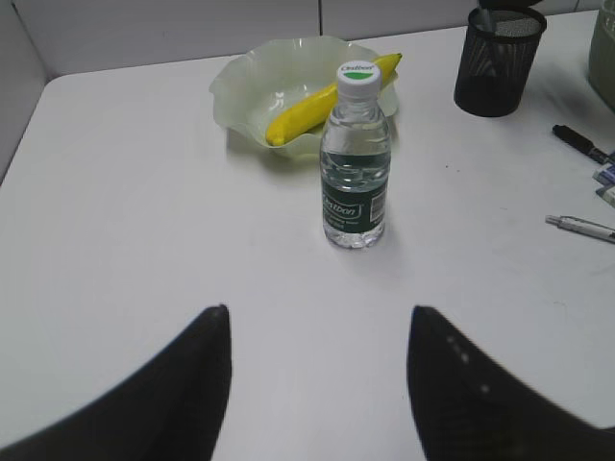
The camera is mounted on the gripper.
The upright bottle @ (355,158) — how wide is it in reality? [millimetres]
about 55 mm
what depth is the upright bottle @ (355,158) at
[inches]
about 14.1 in
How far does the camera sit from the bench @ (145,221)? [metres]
about 0.478 m
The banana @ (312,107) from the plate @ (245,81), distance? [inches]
about 4.1 in
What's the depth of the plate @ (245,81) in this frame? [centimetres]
about 58.6 cm
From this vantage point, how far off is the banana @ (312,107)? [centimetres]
about 53.7 cm
